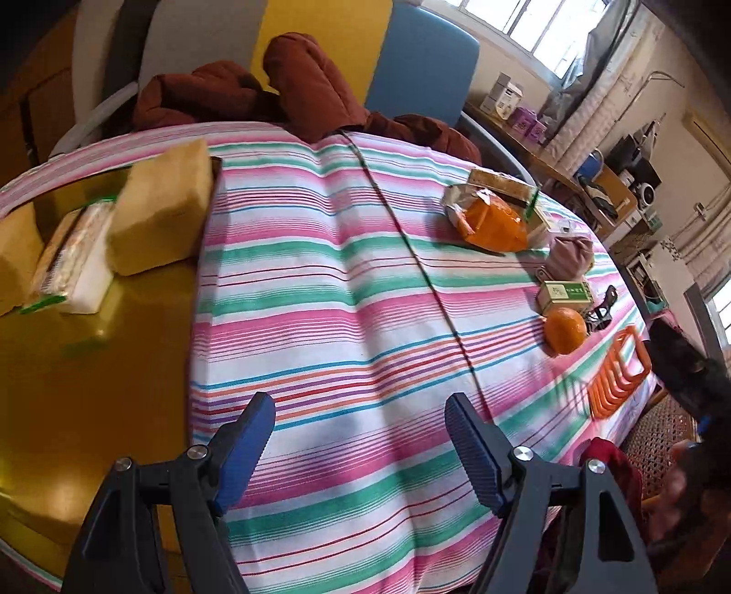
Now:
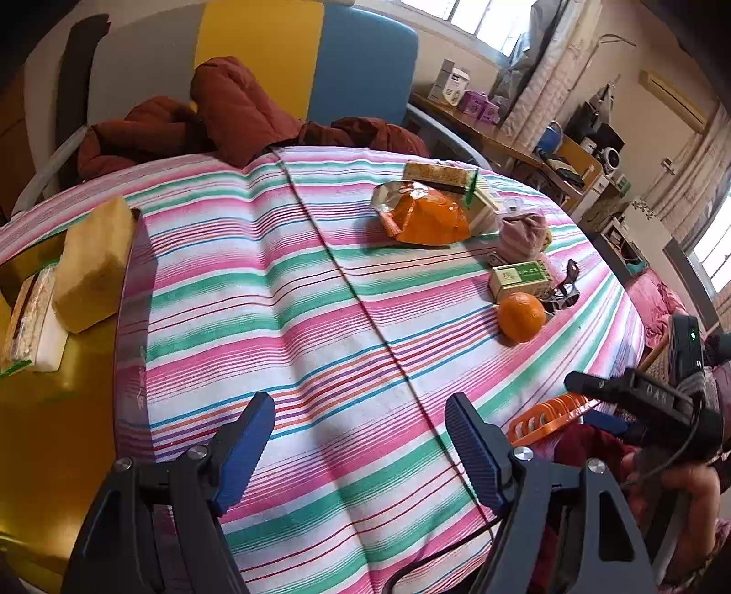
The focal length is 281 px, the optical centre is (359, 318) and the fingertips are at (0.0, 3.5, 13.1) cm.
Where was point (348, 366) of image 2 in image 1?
[421, 350]
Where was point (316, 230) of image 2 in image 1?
[392, 216]
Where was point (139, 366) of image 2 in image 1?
[204, 322]
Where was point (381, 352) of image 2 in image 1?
[452, 342]
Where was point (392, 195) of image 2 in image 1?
[464, 197]
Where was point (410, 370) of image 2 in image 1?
[475, 362]
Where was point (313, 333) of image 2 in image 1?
[390, 314]
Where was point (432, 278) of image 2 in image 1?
[494, 282]
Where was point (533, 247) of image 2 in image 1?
[580, 268]
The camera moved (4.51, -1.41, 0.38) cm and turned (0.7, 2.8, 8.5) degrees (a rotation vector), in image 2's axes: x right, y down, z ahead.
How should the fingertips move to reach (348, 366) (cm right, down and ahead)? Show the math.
Match in image 1: (421, 350)
Lens distortion: small
Without the rotation = (421, 350) rotated by (-0.7, -2.8, -8.5) degrees = (411, 345)
Shift in x = 411 - 348 = 63 px
Pixels from centre = 411 - 359 = 52 px
Depth = (focal length * move right - pixels from centre * move ahead) / shift = (281 * 4.51 - 52 * 0.38) / 63 = (1267.31 - 19.76) / 63 = 1247.55 / 63 = 19.8 cm
Right of the camera = (x - centre x) * depth / focal length = (348 - 359) * 19.8 / 281 = -0.8 cm
Down from the camera = (y - centre y) * depth / focal length = (366 - 318) * 19.8 / 281 = 3.4 cm
Offset = (right, down, depth) - fingertips = (-0.8, 3.4, 19.8) - (0.0, 3.5, 13.1) = (-0.8, -0.1, 6.7) cm
Would closing now pinch that exact spot? no
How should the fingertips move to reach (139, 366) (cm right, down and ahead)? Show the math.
Match in image 1: (204, 322)
Lens distortion: too large to triangulate
Depth ~ 13.7 cm
Right of the camera ~ -14.1 cm
Down from the camera ~ 3.1 cm
Offset = (right, down, depth) - fingertips = (-14.1, 3.1, 13.7) - (0.0, 3.5, 13.1) = (-14.1, -0.4, 0.6) cm
Would closing now pinch that exact spot? no
